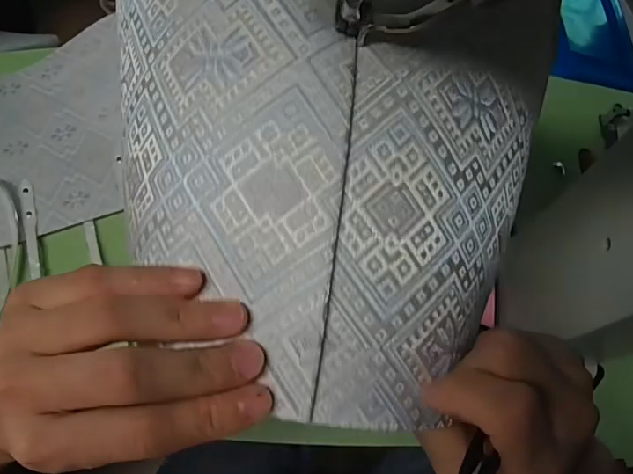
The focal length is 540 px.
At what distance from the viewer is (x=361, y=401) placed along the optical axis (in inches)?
7.65

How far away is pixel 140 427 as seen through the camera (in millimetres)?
165

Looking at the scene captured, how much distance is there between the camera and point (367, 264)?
196mm

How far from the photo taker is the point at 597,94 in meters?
0.774

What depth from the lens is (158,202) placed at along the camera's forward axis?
8.13 inches

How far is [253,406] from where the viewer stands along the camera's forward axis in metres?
0.183

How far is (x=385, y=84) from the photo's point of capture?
20.1 cm

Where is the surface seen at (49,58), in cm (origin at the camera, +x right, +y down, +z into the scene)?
(-39.3, -27.3, 71.0)

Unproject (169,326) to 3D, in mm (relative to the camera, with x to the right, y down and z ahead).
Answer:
(-50, 30, 177)

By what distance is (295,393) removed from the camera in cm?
19.0

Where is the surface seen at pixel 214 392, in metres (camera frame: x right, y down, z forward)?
(-0.034, 0.053, 0.176)

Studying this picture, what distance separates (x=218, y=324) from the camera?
0.604 ft
